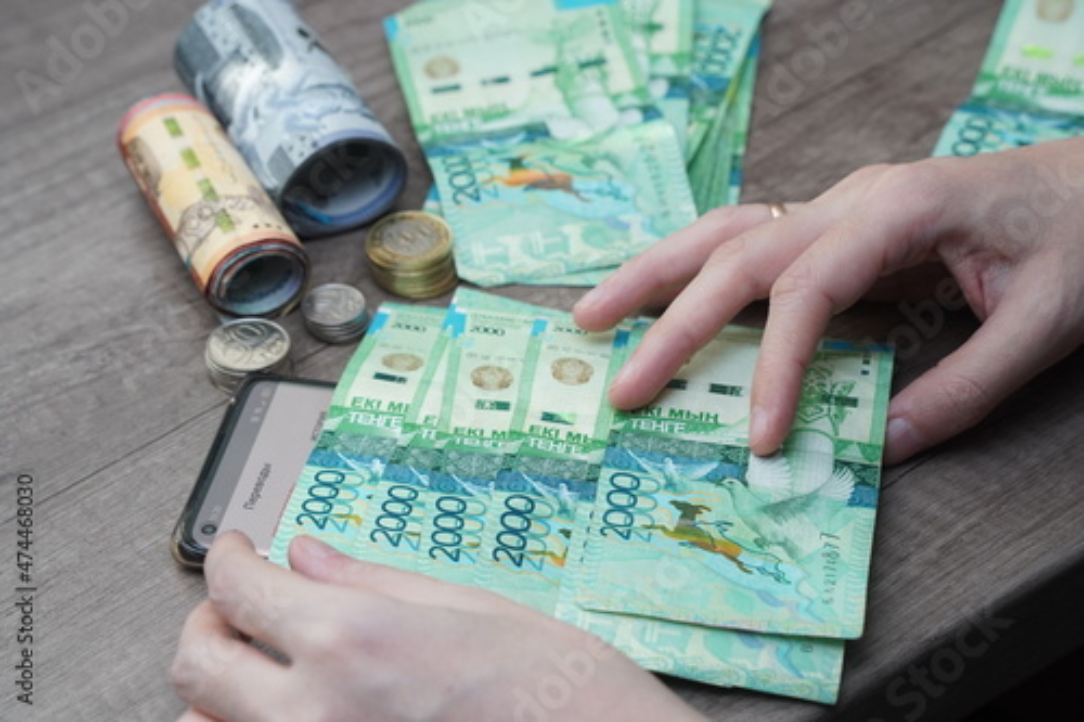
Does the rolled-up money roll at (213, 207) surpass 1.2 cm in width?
yes

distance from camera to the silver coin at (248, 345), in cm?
49

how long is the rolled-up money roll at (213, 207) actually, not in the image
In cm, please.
7

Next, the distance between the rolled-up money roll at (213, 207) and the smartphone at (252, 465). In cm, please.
8

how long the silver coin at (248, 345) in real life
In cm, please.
2

